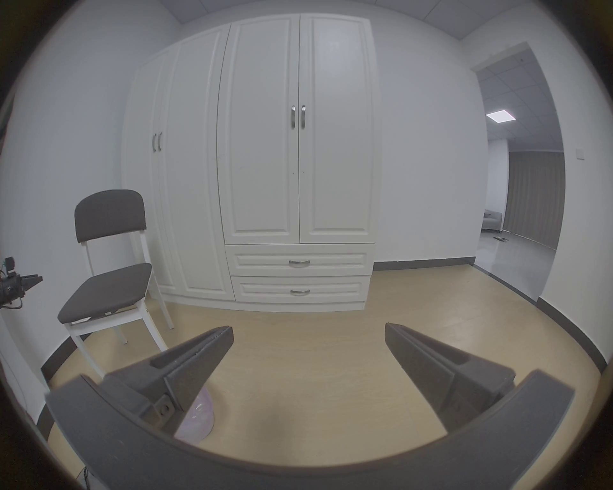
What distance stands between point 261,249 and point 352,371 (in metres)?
0.71

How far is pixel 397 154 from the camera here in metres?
1.15

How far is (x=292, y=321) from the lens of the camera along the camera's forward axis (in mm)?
905

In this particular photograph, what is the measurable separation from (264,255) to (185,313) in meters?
0.70

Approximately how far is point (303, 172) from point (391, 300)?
1002mm

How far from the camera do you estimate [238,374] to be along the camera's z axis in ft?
1.85

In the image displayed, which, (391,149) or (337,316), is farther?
(391,149)

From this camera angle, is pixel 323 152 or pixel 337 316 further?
pixel 337 316

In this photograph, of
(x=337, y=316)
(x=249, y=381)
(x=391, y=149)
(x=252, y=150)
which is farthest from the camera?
(x=391, y=149)

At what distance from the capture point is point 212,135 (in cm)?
64.9

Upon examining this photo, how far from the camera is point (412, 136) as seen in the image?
108.2 cm

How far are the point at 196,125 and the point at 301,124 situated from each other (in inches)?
21.13

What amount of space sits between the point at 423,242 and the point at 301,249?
128.1cm

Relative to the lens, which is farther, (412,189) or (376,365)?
(412,189)

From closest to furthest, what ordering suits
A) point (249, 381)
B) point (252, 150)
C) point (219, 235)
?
point (249, 381)
point (252, 150)
point (219, 235)

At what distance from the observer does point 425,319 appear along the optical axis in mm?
835

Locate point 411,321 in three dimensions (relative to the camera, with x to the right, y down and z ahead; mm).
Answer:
(632, 452, 840)

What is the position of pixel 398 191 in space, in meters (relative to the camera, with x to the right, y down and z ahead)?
(0.775, -0.457, 1.247)

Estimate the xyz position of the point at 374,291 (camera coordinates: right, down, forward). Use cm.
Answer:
(52.2, 34.4, 117.6)

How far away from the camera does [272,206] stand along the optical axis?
77.0cm

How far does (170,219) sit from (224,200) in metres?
0.38

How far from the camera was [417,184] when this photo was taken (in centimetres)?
121.5

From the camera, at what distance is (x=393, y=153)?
1.15 metres
